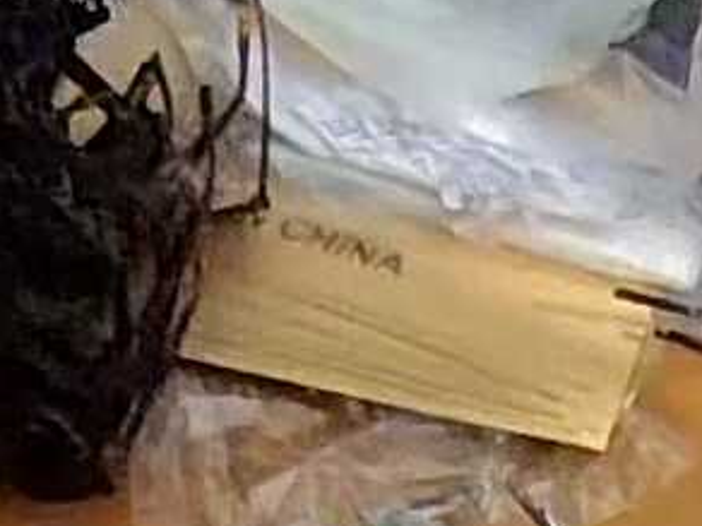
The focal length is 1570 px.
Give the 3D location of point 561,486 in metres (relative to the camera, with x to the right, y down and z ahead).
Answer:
(0.087, 0.092, 0.649)

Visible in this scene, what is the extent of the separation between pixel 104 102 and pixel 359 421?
197mm

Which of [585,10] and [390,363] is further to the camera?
[585,10]

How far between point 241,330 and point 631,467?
0.601 feet

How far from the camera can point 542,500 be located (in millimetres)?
647

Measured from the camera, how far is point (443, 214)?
731mm

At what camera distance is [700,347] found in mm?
684

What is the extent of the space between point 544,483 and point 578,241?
0.124 metres

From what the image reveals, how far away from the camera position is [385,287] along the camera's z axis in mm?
718

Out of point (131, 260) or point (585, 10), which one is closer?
point (131, 260)

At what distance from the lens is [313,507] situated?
2.138 feet

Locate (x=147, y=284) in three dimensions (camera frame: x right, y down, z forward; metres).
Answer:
(-0.089, 0.009, 0.696)

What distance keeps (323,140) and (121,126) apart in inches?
3.81

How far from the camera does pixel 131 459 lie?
649mm

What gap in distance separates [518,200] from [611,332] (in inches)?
2.93

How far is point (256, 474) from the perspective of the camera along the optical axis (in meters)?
0.691

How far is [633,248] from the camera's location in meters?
0.716

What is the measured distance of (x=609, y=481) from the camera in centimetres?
64.7

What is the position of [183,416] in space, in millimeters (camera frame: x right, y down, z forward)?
(-73, 67, 698)

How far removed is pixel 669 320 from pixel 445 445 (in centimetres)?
11.3

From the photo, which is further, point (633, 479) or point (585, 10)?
point (585, 10)
